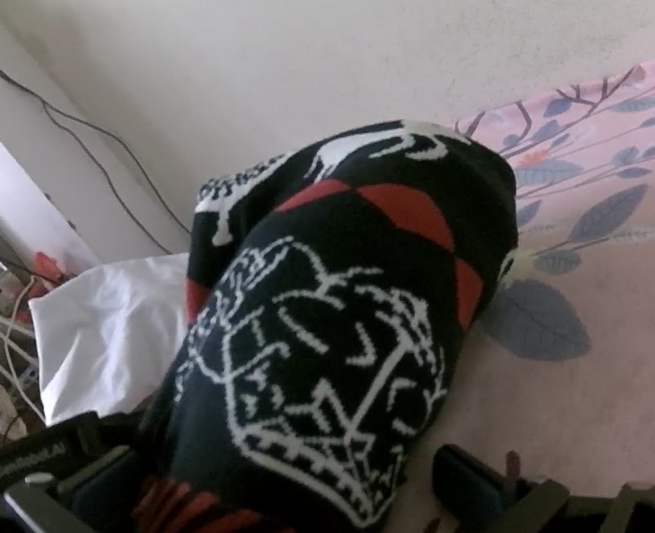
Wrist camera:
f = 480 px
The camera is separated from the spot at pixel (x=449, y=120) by forty-five centimetres.
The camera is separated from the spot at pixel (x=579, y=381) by fourteen centimetres.
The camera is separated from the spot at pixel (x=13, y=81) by sixty-four centimetres.
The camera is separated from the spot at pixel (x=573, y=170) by twenty-six centimetres.
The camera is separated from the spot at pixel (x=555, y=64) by thirty-six centimetres.
